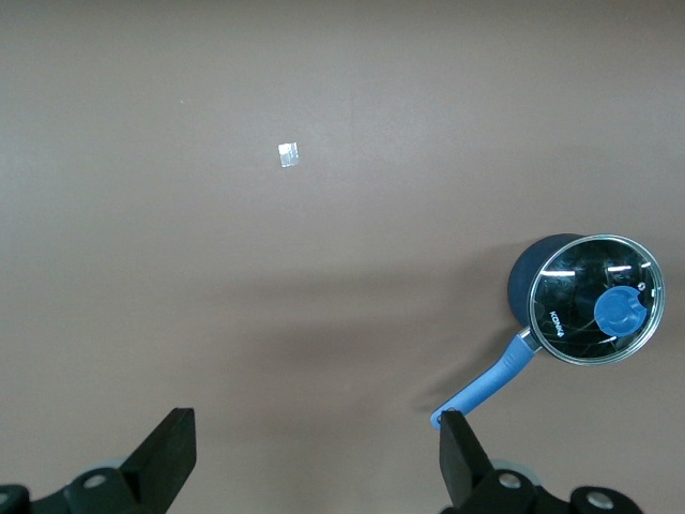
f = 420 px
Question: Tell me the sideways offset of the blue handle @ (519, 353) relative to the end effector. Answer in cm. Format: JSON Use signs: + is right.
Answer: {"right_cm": 23.6}

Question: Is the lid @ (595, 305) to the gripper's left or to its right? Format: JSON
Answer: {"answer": "right"}

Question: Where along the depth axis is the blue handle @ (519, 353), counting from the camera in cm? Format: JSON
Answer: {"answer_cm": 53.7}

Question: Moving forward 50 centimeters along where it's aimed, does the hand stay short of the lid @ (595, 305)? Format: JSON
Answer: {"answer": false}

